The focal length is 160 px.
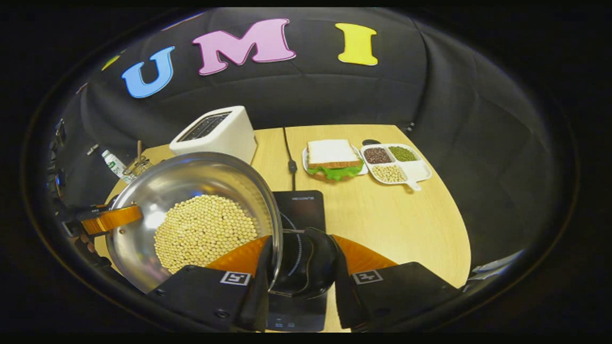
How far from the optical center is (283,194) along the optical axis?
255 millimetres

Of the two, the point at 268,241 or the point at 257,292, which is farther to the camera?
the point at 268,241

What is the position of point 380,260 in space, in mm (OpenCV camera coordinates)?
(50, 63, 79)

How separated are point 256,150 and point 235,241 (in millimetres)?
302

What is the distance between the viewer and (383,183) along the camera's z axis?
0.998ft

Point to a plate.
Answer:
(304, 160)

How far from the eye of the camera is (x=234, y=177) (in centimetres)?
18.4

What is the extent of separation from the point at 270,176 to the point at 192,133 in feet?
0.678

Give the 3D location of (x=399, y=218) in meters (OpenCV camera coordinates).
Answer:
(0.172, 0.092, 0.245)

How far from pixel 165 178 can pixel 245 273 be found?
8.58 inches

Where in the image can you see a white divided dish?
[397, 162]

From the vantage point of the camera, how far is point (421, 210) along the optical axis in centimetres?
25.1

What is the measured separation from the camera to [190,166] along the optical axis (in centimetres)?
18.1

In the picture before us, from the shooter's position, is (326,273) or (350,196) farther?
(350,196)

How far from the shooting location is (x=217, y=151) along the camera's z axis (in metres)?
0.252

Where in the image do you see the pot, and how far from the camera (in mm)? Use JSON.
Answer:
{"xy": [192, 191], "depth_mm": 196}

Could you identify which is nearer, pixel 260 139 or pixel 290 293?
pixel 290 293

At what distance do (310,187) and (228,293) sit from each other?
271mm

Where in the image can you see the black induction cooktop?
[306,207]

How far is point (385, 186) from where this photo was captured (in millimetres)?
299

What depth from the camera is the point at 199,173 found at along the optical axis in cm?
18.9
